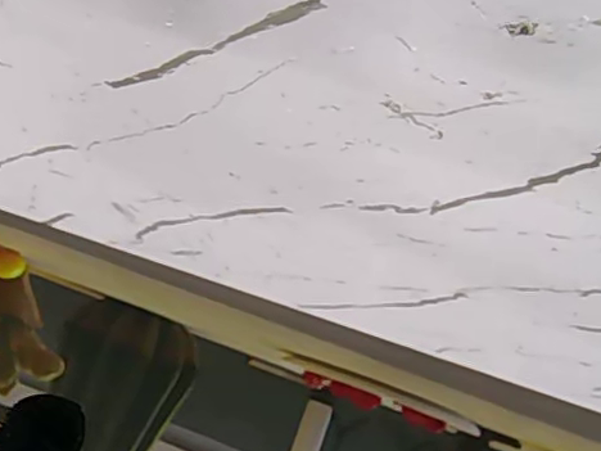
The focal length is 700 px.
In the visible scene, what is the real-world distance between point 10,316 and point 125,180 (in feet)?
1.340

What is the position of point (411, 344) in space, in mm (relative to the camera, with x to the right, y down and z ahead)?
(53, 60, 367)

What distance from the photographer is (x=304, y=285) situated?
34.8cm

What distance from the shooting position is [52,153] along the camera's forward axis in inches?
12.01

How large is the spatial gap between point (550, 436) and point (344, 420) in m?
0.168

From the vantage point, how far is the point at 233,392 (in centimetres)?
63.3

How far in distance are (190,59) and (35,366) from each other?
1.654ft

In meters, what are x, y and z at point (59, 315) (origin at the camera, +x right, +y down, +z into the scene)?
(-0.231, 0.085, 0.645)

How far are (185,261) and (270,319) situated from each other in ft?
0.915

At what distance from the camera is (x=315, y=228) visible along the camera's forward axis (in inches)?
11.22

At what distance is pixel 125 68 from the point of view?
8.86 inches

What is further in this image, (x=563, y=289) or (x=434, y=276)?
(x=434, y=276)

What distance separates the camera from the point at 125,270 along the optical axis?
656 millimetres

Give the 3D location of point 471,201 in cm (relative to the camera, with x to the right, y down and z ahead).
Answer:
(5.0, -0.6, 23.2)

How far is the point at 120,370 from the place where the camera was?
2.074ft

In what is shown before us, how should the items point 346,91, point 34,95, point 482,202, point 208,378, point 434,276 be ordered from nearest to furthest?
1. point 346,91
2. point 482,202
3. point 34,95
4. point 434,276
5. point 208,378

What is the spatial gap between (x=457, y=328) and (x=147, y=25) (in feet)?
0.651

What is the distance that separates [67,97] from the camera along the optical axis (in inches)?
10.03

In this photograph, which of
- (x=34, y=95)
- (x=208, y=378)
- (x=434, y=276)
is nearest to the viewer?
(x=34, y=95)

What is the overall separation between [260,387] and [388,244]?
39.1cm

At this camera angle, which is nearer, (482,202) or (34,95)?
(482,202)

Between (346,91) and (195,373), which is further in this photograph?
(195,373)

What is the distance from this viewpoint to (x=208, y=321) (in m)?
0.644
